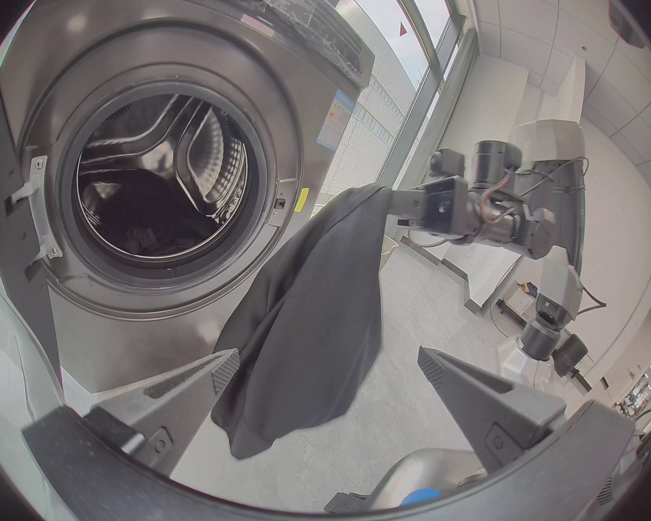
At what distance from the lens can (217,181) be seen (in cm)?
52.3

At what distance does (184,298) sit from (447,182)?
439mm

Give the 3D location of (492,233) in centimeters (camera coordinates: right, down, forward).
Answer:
(19.5, -3.0, 17.9)

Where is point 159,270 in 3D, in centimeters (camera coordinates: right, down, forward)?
(-31.0, 2.0, 28.9)

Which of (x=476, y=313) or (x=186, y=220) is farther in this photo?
(x=476, y=313)

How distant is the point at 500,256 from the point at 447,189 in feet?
6.230

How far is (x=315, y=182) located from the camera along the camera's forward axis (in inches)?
15.56

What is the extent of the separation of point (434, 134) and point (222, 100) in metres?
2.181

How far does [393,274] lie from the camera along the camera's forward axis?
4.796 ft

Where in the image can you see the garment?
(310, 318)

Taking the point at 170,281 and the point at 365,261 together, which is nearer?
the point at 365,261

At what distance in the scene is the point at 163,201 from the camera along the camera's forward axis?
40.2cm

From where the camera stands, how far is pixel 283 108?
0.803 ft

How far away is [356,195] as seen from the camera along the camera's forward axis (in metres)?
0.170

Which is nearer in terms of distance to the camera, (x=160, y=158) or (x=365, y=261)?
(x=365, y=261)

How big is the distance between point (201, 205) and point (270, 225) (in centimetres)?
30.6

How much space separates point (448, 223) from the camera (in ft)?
0.475

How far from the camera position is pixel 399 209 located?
17.1 centimetres
